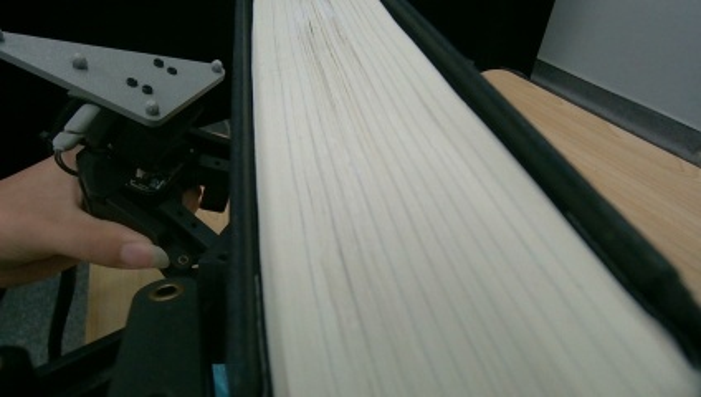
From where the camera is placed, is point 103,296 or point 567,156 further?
point 567,156

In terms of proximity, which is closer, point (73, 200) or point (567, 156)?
point (73, 200)

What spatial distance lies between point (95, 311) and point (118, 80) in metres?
0.24

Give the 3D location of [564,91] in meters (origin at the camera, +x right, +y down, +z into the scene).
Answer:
(0.921, -0.456, 1.527)

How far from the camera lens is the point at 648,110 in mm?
1277

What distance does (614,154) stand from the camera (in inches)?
15.57

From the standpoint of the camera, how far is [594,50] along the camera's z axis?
136.3 centimetres

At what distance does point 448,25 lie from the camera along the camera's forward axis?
1.49 meters

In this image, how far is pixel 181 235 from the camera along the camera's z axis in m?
0.19

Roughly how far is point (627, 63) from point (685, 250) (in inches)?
52.21

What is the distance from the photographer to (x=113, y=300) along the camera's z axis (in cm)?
32.2

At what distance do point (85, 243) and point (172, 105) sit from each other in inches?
3.14

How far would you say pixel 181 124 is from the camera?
194 mm

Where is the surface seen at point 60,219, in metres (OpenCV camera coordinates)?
(-0.141, 0.010, 0.174)

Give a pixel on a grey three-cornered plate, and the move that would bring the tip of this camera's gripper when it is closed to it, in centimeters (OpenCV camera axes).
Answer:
(116, 76), offset (-11.8, -6.3, 5.4)

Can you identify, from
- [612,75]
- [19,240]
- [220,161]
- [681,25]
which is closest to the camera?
[19,240]

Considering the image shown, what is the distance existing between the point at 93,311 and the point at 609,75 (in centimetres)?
169.7

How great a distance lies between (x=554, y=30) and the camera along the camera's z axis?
1.47m
